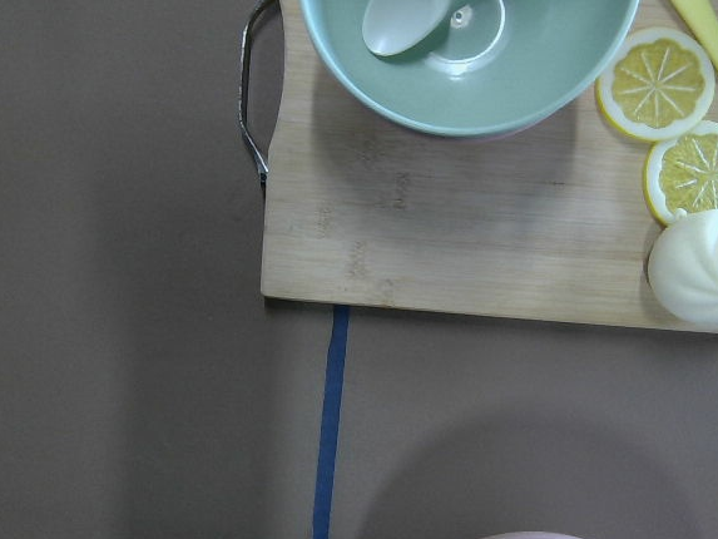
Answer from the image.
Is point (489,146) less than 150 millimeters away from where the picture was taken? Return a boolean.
false
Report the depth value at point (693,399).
317 millimeters
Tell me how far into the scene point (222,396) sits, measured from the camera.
328 millimeters
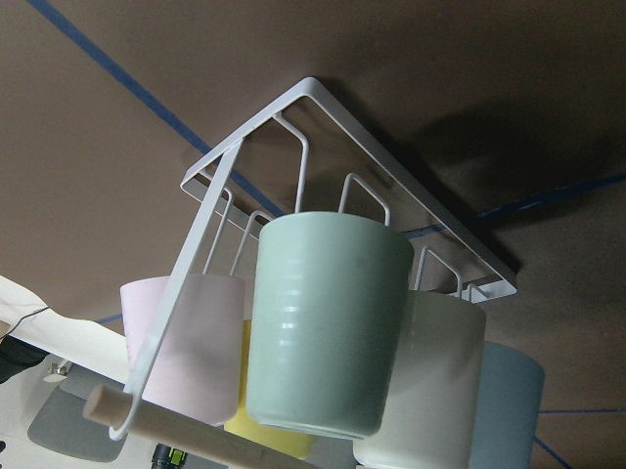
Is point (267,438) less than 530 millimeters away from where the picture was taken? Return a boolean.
true
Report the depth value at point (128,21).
235 millimeters
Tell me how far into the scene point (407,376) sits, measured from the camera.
220 millimeters
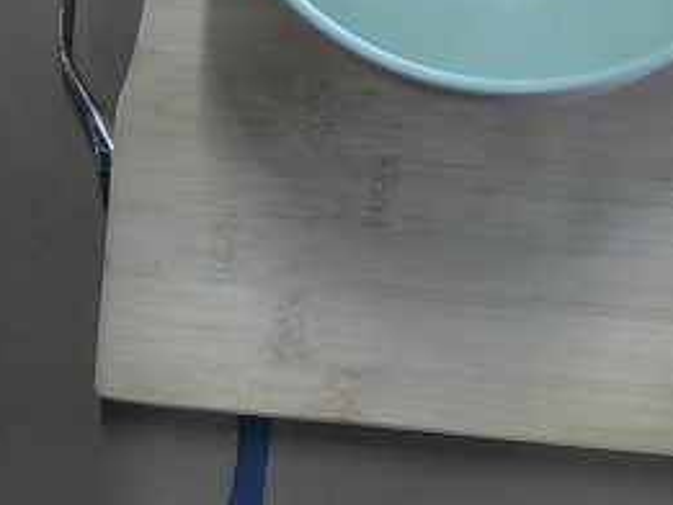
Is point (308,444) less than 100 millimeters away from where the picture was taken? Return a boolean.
false
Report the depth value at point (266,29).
317 millimeters
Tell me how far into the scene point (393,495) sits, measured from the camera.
328 millimeters
